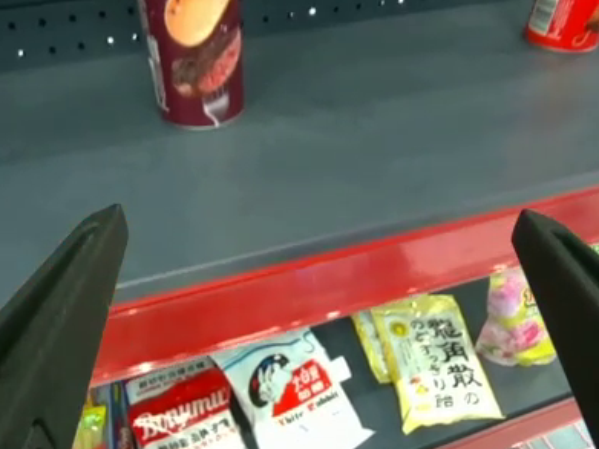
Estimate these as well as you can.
By my estimate, the spot at pixel (101, 36) is 45.8 cm from the camera.
Checking the maroon can @ (192, 40) against the spot at pixel (377, 347), the farther from the camera turns out to be the spot at pixel (377, 347).
Of the spot at pixel (513, 167) and the spot at pixel (559, 111), the one sitting further away is the spot at pixel (559, 111).
Measured from the camera, the spot at pixel (296, 409) sits behind the spot at pixel (581, 134) by 24.3 cm.
